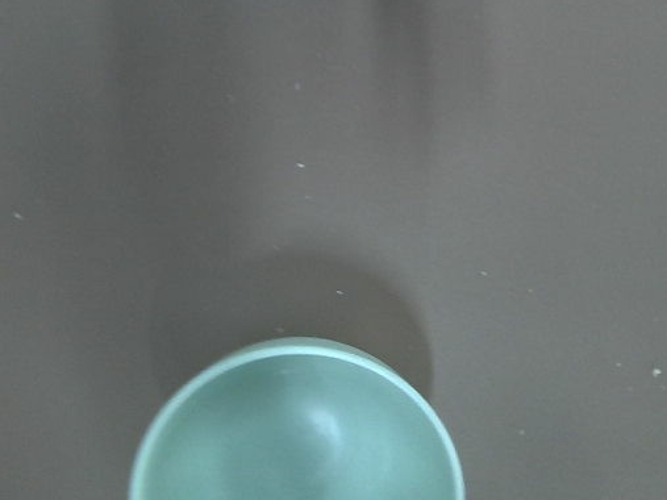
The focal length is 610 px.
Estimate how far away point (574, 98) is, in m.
0.28
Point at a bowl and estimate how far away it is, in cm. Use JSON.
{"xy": [294, 417], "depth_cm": 29.6}
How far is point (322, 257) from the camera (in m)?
0.29
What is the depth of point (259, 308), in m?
0.29
